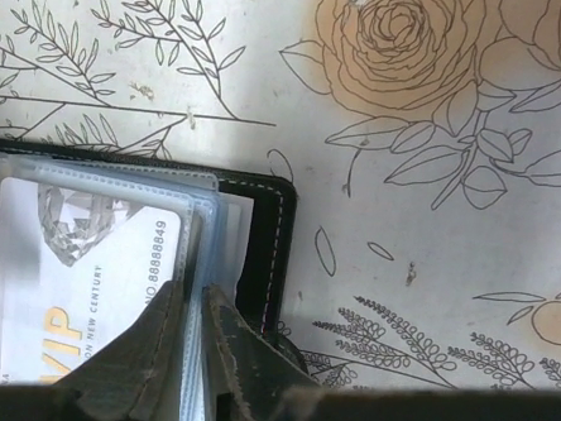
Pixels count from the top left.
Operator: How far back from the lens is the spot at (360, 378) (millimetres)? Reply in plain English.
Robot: The spot at (360, 378) is at a depth of 151 mm.
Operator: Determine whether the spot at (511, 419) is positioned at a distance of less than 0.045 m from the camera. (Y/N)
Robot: Y
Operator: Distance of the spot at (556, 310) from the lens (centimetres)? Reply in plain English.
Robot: In camera coordinates, the spot at (556, 310) has a depth of 13.7 cm.
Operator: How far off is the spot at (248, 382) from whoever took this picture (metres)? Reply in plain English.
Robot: Looking through the camera, the spot at (248, 382) is about 0.081 m away.
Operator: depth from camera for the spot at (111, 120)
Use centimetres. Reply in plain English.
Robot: The camera sees the spot at (111, 120) at a depth of 15.5 cm.
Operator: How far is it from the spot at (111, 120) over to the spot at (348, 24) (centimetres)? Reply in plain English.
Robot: Between the spot at (111, 120) and the spot at (348, 24), the distance is 7.0 cm.
